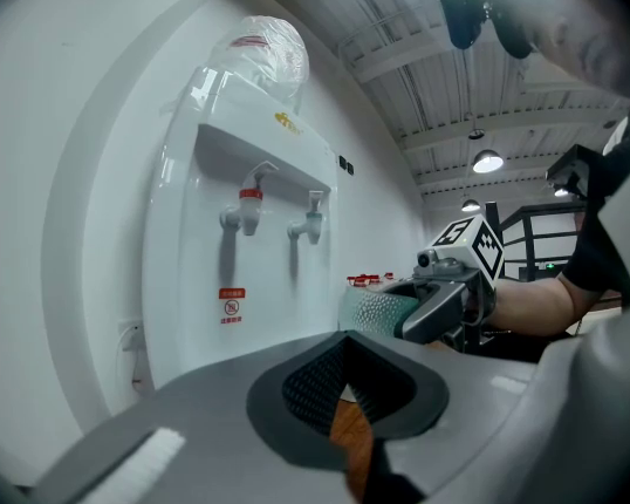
Q: From where this photo was taken, how far away is the spot at pixel 372,239?
A: 164.5 centimetres
Q: Need to know the nearer one: the spot at pixel 344,279 or the spot at pixel 182,356.
A: The spot at pixel 182,356
Q: What's farther from the viewpoint: the spot at pixel 146,211 or the spot at pixel 378,143?
A: The spot at pixel 378,143
Q: how far away is the spot at pixel 241,281 from the spot at pixel 182,356
A: 10.9 centimetres
Q: Could you estimate how far the spot at pixel 402,318 is from the camera?
A: 13.7 centimetres
Q: What is the distance between the camera and the spot at pixel 241,281?
A: 21.1 centimetres
Q: Next, the distance between the spot at pixel 146,211 and the spot at pixel 378,143.
A: 256.6 centimetres
